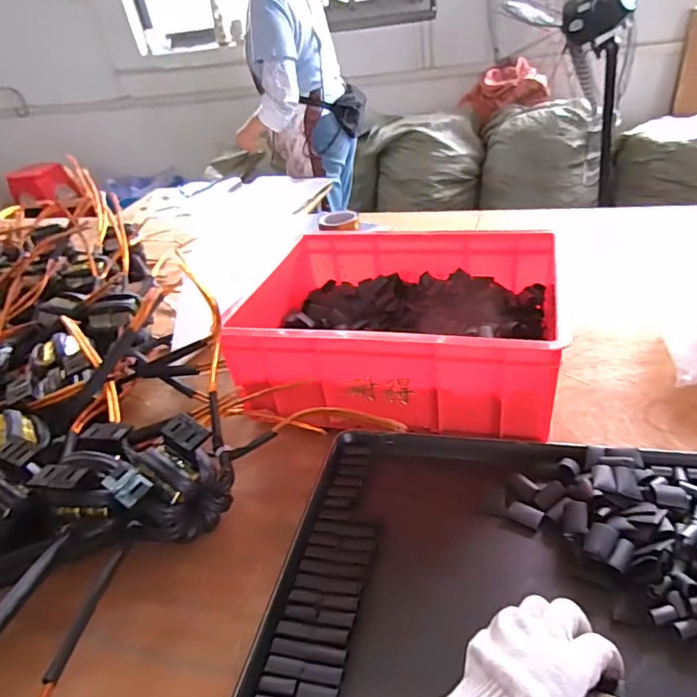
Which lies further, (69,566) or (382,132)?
(382,132)

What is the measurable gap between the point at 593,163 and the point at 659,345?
5.399 feet

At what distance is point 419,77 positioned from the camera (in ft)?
8.339

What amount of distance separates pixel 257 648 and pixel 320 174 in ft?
5.164

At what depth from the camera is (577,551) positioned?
453 mm

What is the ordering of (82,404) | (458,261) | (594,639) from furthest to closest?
1. (458,261)
2. (82,404)
3. (594,639)

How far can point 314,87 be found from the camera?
5.363 ft

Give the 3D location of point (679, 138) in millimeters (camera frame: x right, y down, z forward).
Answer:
(1334, -840, 2039)

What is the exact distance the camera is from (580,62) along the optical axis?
1.686 m

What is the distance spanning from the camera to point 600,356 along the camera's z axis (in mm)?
694

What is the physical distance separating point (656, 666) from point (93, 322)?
826 mm

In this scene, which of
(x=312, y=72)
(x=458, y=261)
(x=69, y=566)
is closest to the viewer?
(x=69, y=566)

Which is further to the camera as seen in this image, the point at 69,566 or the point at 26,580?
the point at 69,566

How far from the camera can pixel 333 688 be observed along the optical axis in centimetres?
39.2

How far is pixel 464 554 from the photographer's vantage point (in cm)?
47.6

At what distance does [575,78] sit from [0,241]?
5.521 ft

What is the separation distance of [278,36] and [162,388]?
1178 millimetres

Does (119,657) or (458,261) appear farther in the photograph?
(458,261)

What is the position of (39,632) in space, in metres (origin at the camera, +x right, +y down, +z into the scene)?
(-0.284, 0.263, 0.471)

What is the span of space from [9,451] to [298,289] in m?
0.431

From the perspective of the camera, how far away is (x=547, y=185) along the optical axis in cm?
215.9

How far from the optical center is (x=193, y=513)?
51.6 centimetres

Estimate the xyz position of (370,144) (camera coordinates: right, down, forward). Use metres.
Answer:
(0.106, -0.932, 2.392)
